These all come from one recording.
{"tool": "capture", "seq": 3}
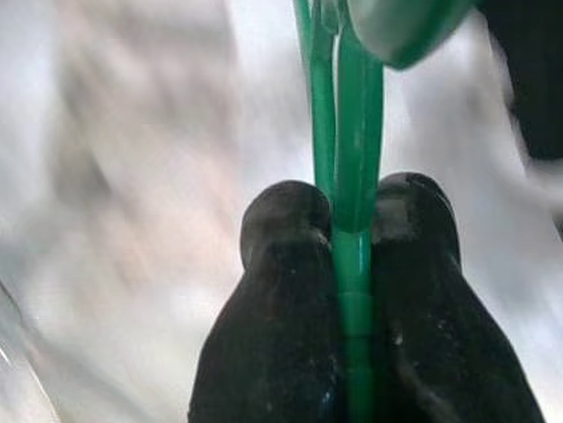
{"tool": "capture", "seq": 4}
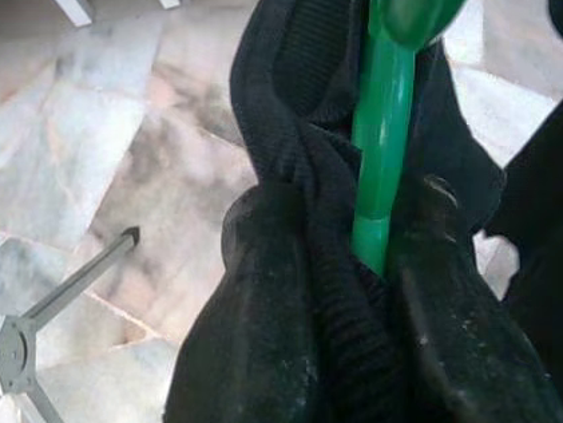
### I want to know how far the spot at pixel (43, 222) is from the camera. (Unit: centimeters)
94.3 cm

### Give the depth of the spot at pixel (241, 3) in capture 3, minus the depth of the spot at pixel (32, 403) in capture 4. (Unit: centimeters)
23.4 cm

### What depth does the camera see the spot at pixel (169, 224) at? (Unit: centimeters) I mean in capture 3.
76.9 cm

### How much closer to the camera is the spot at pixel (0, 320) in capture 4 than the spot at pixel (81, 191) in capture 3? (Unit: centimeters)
24.2 cm

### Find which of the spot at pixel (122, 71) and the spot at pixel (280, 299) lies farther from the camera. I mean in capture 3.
the spot at pixel (122, 71)

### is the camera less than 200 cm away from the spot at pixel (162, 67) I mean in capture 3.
yes

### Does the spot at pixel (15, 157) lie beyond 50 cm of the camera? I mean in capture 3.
yes

